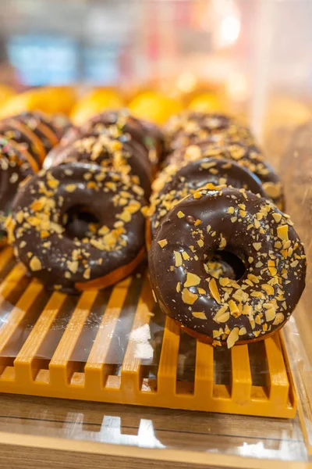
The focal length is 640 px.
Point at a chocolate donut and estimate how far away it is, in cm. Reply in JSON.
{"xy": [224, 294], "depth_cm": 35.1}
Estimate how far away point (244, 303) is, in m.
0.349
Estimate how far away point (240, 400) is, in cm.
34.4
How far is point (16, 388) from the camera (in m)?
0.357
